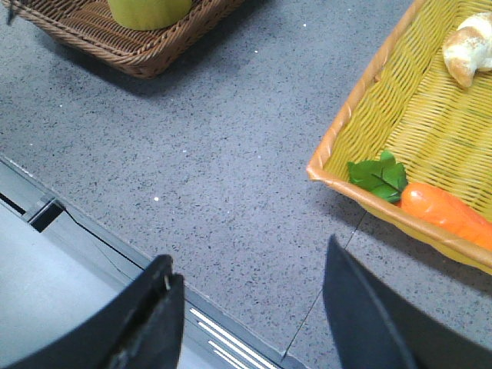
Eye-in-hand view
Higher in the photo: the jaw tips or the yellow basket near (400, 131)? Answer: the yellow basket near (400, 131)
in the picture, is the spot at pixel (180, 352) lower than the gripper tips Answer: yes
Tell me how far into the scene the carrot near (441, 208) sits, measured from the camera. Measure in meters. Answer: approximately 0.307 m
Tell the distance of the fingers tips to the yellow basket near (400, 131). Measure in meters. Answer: approximately 0.336 m
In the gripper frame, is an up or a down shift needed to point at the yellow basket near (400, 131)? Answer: down
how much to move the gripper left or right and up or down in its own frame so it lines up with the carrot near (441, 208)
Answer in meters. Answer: right: 0.155 m and down: 0.062 m
